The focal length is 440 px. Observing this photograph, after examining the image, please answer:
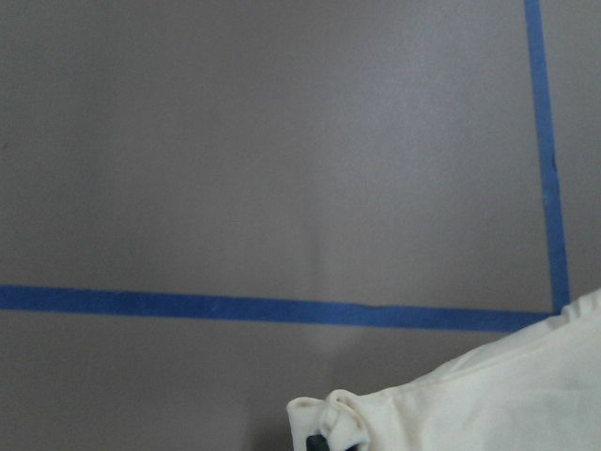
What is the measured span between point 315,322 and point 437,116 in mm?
123

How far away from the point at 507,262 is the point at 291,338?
0.367 feet

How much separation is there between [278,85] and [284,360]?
0.132 metres

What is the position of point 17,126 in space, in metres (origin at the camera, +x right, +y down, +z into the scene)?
(-0.128, -0.046, 0.197)

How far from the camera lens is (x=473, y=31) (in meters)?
0.242

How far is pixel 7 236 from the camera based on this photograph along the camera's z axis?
18.6 centimetres

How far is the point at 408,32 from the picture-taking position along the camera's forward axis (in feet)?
0.774

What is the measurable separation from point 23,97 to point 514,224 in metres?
0.242

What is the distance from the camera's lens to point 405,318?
201 mm

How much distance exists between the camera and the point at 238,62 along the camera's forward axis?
0.218 m

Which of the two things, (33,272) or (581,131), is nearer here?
(33,272)

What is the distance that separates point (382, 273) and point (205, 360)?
0.289ft

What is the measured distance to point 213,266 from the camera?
0.639 ft

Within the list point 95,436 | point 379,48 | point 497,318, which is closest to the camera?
point 95,436

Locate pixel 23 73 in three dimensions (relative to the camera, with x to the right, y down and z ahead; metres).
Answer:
(-0.129, -0.072, 0.202)

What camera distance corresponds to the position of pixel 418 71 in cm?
23.1

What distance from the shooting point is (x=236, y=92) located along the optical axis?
214 millimetres

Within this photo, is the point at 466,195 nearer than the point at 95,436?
No

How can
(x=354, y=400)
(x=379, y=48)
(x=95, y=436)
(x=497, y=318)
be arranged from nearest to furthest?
(x=354, y=400)
(x=95, y=436)
(x=497, y=318)
(x=379, y=48)

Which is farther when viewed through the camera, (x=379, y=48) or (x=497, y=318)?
(x=379, y=48)

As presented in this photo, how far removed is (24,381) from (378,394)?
14.1 centimetres

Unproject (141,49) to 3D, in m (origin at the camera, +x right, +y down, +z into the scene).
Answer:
(-0.078, -0.087, 0.213)

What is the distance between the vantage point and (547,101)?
23.8cm
